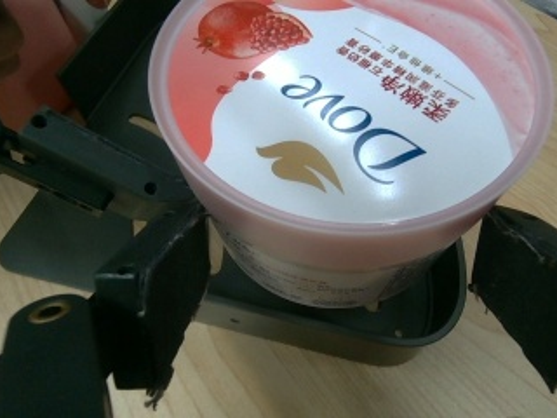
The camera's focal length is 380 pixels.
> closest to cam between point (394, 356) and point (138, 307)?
It's point (138, 307).
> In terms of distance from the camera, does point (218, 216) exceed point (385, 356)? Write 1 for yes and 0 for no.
0
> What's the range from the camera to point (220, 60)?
Roughly 3 in from the viewpoint.
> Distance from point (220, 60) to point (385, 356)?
Around 5 in, point to point.
